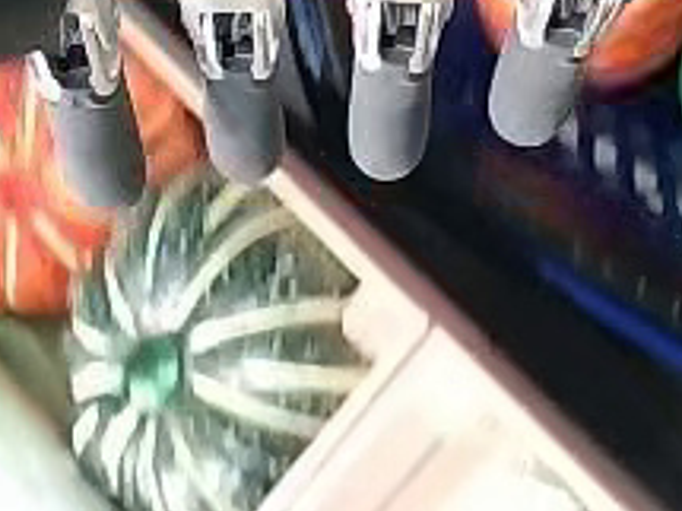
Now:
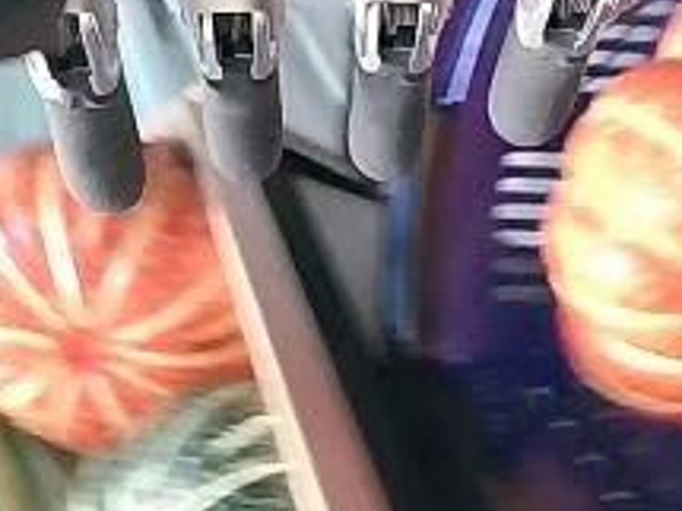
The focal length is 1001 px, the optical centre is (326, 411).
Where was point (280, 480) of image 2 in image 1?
[277, 231]
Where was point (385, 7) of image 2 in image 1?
on the gripper
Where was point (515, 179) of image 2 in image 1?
out of view
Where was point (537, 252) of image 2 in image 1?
out of view
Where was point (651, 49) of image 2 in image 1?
out of view
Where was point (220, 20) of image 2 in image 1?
on the gripper
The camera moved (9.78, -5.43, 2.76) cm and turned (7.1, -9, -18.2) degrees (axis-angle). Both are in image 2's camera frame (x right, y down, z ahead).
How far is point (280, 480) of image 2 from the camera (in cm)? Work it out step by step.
Match in image 1: (277, 231)
Lens distortion: small
Corrected for the turn = (277, 231) rotated by (-7.1, 9, 18.2) degrees = (471, 373)
Shift in x = 471 - 280 = 191 px
Pixels from centre = 471 - 326 = 145 px
Depth = (focal length * move right - pixels from centre * move ahead) / shift = (1001 * 9.78 - 145 * 2.76) / 191 = (9789.78 - 400.2) / 191 = 9389.58 / 191 = 49.2 cm
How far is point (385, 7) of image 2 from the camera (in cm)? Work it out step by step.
Match in image 1: it moves with the camera, so can't triangulate
Depth ~ 14.8 cm
